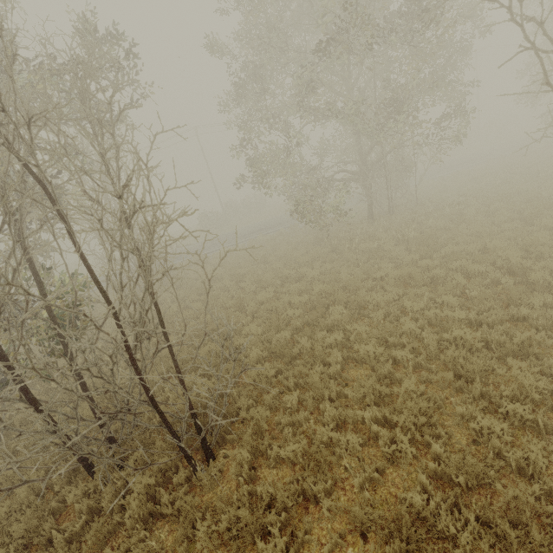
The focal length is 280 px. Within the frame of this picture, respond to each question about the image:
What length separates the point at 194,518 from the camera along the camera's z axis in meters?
4.34

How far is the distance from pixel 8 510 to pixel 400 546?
6432 mm

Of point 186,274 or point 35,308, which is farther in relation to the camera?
point 186,274

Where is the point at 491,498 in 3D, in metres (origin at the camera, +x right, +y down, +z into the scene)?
(2.86, 2.97, 3.71)

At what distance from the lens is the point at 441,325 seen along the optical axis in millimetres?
7054

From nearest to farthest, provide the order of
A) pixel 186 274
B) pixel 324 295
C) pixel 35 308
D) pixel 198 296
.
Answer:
pixel 35 308, pixel 324 295, pixel 198 296, pixel 186 274

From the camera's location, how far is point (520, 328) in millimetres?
5882

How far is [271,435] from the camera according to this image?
5.43 meters

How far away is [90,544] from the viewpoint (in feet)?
13.7

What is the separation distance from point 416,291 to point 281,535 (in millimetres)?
6363

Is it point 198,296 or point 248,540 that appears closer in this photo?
point 248,540

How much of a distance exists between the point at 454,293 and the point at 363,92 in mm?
12660

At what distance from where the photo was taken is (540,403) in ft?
14.9

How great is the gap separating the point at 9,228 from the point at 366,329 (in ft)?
23.7

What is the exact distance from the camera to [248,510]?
13.4ft

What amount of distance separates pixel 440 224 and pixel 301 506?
1293cm

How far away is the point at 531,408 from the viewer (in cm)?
463

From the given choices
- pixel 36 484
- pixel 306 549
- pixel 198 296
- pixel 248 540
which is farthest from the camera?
pixel 198 296

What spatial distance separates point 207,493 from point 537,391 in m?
5.74

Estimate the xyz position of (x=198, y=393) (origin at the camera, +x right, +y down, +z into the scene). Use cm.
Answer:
(-197, 298, 704)

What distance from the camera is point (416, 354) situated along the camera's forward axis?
6256 mm

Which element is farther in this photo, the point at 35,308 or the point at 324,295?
the point at 324,295

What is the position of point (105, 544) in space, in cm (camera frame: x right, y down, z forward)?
(-276, 433, 447)
